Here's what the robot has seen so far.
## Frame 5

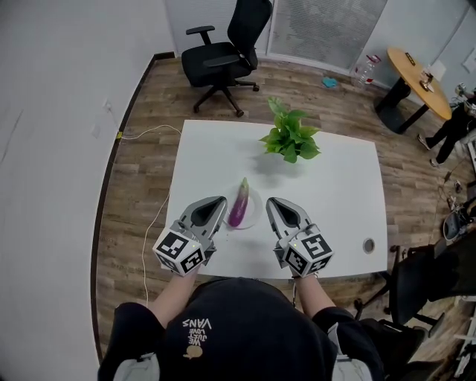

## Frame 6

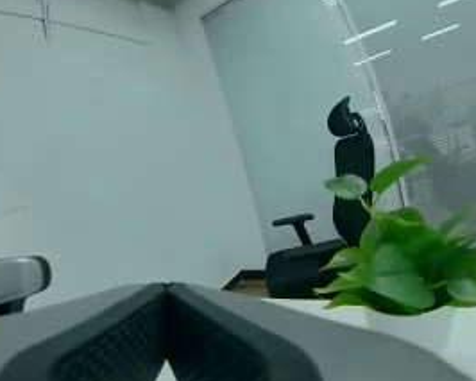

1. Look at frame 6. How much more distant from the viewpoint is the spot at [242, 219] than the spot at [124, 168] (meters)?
Approx. 0.91 metres
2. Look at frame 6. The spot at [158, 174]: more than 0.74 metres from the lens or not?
Yes
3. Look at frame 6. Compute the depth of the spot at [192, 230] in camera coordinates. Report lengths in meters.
Approx. 1.99 metres
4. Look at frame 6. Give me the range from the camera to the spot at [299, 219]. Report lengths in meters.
Approx. 1.61 metres
